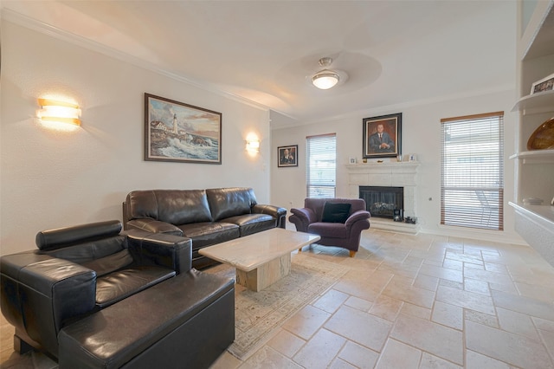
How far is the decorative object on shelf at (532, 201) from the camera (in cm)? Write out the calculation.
Edge pixels: (522, 200), (543, 201)
Actual span ~ 14.7 cm
Span in the image = sqrt((543 - 522)**2 + (201 - 200)**2) = 21 px
Focal length ~ 230 px
Distance = focal length * actual span / span in the image = 230 * 14.7 / 21 = 161.0 cm
